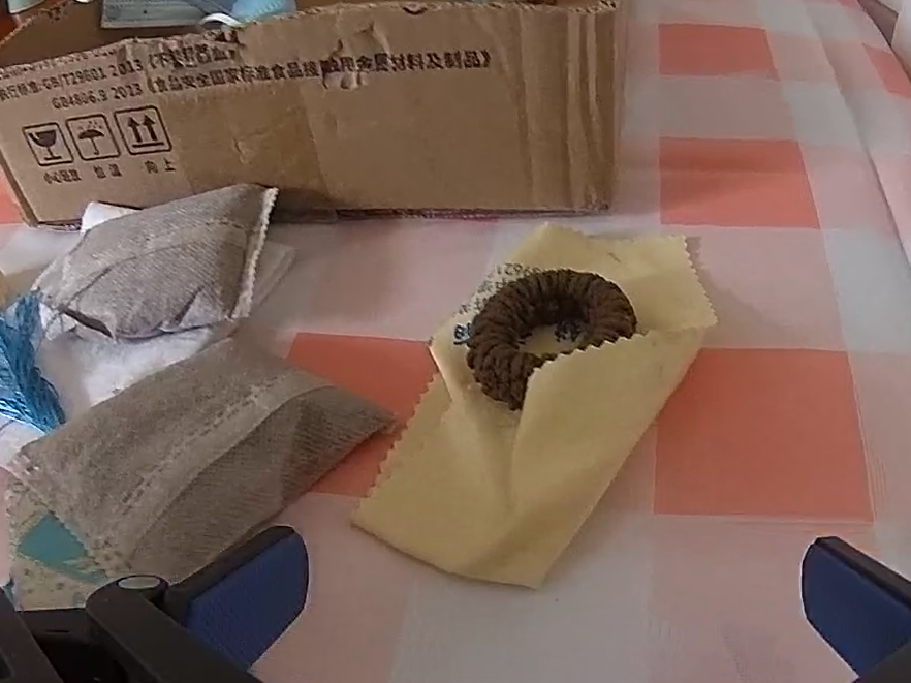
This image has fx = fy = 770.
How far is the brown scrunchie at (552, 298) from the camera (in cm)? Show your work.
Physical size: about 4.7 cm
Edge pixels: (473, 372), (610, 282)
Size in the image = sqrt((610 - 473)^2 + (372 - 282)^2) = 164 px
Depth = focal length * physical size / size in the image = 770 * 4.7 / 164 = 22.1 cm
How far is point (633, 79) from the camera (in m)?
0.332
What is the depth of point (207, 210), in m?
0.240
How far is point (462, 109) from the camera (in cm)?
23.0
